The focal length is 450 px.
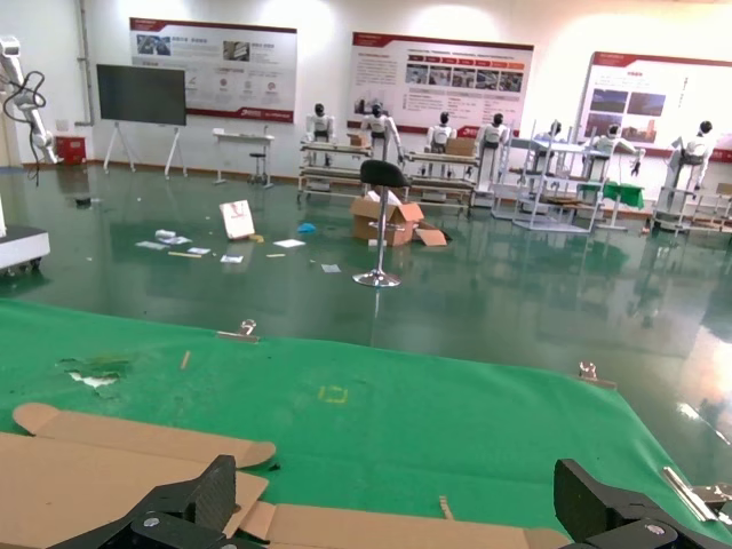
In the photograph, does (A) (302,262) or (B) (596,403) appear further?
(A) (302,262)

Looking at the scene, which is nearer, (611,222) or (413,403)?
(413,403)

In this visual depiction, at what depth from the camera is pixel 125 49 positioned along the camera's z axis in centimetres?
588.9

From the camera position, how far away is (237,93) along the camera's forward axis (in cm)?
577.5

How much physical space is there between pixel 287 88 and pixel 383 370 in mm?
5695

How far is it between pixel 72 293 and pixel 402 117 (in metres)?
4.212

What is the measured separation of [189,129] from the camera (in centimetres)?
609.5

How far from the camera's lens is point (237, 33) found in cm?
554.9

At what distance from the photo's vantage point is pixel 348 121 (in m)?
5.686

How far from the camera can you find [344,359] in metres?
0.725

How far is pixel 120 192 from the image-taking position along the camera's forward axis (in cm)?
527.7

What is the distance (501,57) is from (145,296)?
15.385ft

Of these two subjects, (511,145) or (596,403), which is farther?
(511,145)

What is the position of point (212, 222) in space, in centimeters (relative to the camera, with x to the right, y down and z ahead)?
(-155.5, -54.8, 445.2)

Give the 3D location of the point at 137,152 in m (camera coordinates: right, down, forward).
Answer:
(-3.289, -1.781, 6.343)

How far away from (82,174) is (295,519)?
22.939 ft

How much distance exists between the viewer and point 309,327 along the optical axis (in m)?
2.567

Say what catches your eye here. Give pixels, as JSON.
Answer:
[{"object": "metal clip", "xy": [243, 332]}]
